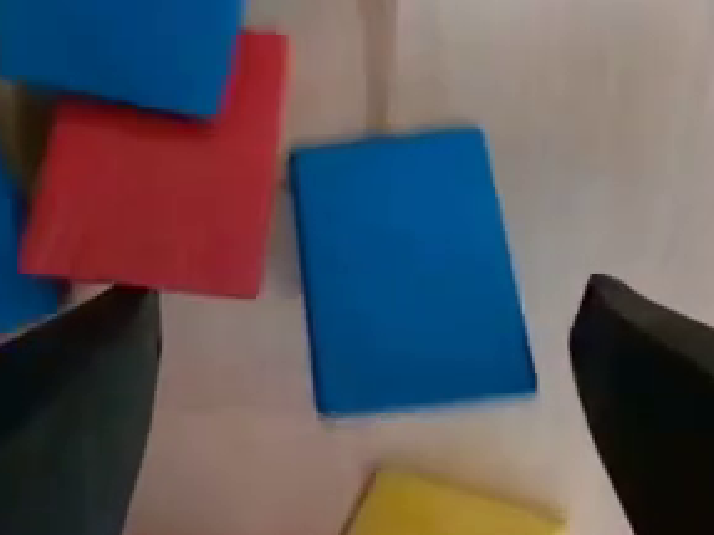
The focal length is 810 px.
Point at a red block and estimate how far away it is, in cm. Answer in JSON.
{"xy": [162, 190], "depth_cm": 10.3}
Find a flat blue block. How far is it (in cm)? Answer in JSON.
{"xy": [409, 269], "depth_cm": 11.2}
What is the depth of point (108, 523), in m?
0.085
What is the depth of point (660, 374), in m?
0.085
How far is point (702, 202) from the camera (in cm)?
13.0
